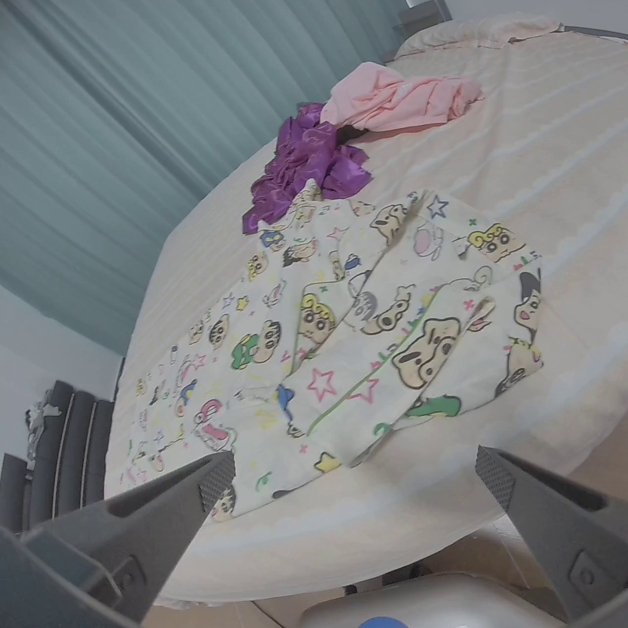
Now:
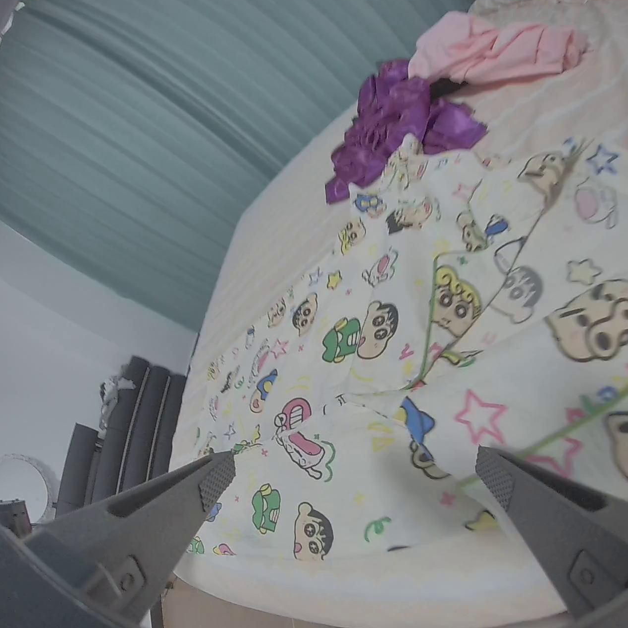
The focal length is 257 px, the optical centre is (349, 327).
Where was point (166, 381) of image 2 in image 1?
[92, 407]
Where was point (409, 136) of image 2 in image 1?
[311, 180]
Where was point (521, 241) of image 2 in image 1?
[367, 273]
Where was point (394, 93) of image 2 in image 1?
[305, 138]
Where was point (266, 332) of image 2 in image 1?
[188, 348]
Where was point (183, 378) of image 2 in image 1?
[108, 401]
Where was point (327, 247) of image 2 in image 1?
[239, 275]
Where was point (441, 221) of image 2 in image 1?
[321, 256]
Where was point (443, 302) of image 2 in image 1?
[307, 319]
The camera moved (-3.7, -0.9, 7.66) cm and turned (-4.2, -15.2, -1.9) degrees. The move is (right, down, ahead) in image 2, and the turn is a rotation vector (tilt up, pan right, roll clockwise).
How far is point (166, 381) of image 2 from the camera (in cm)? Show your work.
Match in image 1: (92, 407)
Lens distortion: too large to triangulate
Depth ≈ 173.2 cm
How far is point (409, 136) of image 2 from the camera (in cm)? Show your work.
Match in image 1: (311, 180)
Lens distortion: too large to triangulate
Depth ≈ 31.0 cm
